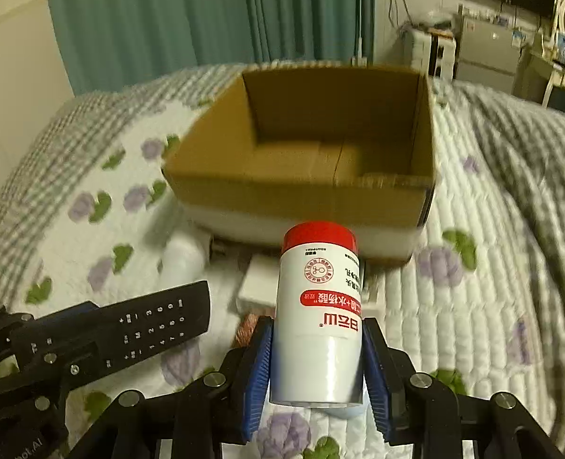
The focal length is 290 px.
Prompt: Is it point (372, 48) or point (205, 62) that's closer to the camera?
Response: point (205, 62)

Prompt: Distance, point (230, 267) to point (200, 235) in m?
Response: 0.045 m

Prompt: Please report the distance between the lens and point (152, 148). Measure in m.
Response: 0.414 m

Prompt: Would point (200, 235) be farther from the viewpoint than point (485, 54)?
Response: no

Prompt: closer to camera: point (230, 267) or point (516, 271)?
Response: point (516, 271)

